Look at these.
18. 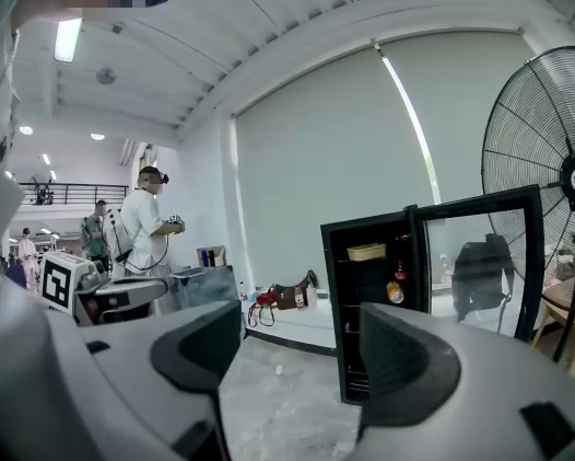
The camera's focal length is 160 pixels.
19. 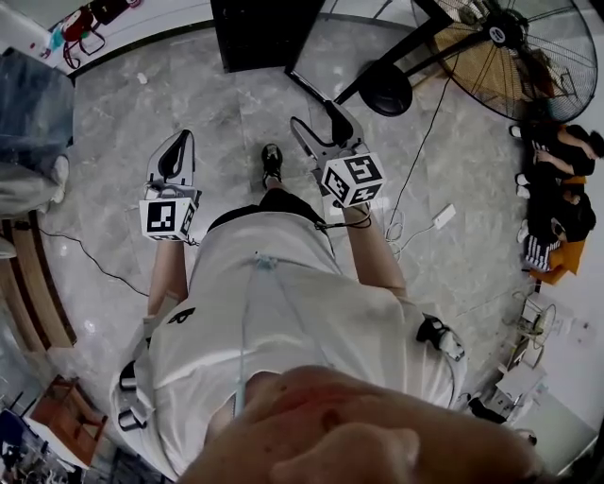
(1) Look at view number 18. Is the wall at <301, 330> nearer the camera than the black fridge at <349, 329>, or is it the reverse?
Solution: The black fridge.
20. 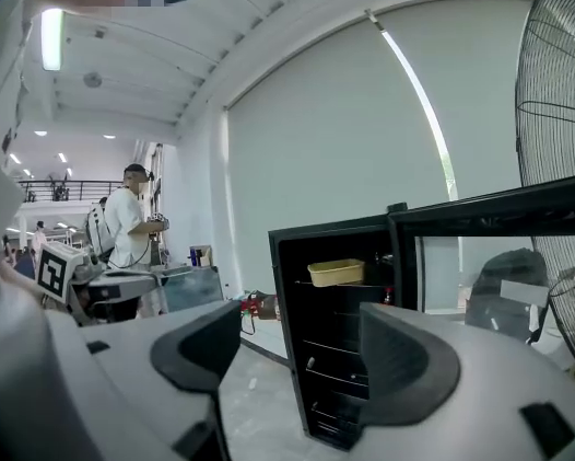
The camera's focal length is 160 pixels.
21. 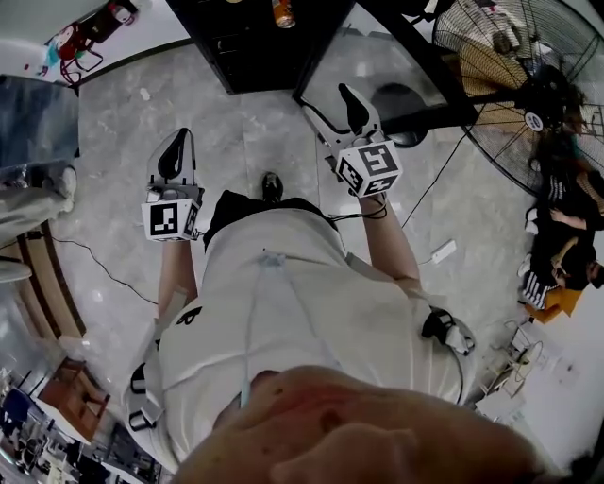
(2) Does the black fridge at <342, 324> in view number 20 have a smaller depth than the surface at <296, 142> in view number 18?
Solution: Yes.
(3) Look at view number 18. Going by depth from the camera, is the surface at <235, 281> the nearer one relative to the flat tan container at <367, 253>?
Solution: No.
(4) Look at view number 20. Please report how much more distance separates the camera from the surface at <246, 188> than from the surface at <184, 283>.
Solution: Roughly 24 cm.
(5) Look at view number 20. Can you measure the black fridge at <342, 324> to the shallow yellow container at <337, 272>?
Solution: Roughly 36 cm.
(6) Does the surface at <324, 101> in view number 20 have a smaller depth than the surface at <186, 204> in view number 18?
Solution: Yes.
